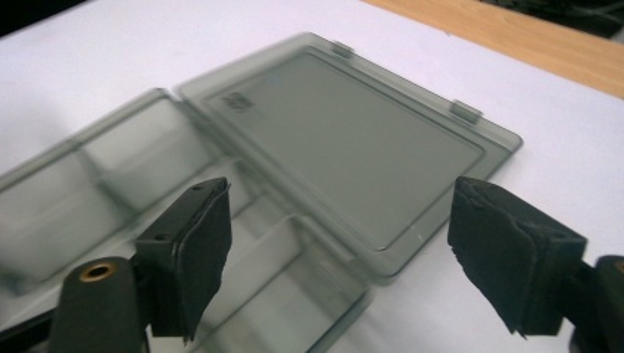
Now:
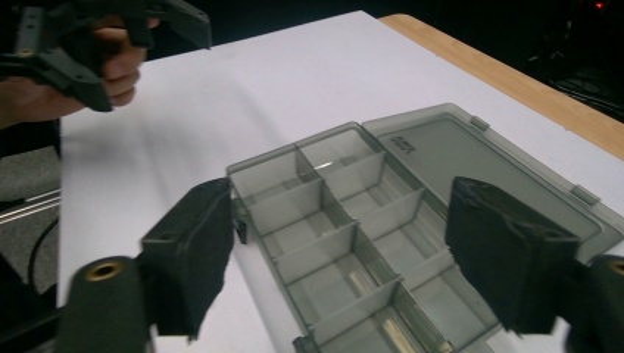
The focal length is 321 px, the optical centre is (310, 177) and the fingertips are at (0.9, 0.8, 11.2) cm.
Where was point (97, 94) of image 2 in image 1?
out of view
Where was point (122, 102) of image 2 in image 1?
out of view
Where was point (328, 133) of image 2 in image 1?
[124, 112]
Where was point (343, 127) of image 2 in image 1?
[145, 99]
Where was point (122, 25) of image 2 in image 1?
out of view
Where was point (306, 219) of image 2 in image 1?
[116, 236]
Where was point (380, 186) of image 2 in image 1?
[217, 164]
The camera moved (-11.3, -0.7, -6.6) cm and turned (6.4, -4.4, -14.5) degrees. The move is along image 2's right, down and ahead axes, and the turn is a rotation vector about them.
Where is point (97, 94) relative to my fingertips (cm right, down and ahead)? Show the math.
Same point in image 1: out of view, so can't triangulate
Depth by eye ≈ 19.3 cm
Right of the camera ≈ -13.0 cm
Down from the camera ≈ -5.0 cm
From the fingertips = (right, down, depth) - fingertips = (-13.0, -5.0, 19.3) - (0.9, 0.8, 11.2) = (-13.9, -5.8, 8.1) cm
Would closing now pinch that exact spot? no
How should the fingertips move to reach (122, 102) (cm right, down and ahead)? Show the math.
Same point in image 1: out of view, so can't triangulate
Depth by eye ≈ 28.8 cm
Right of the camera ≈ -17.0 cm
Down from the camera ≈ -6.8 cm
From the fingertips = (right, down, depth) - fingertips = (-17.0, -6.8, 28.8) - (0.9, 0.8, 11.2) = (-17.9, -7.6, 17.6) cm
Would closing now pinch that exact spot? no
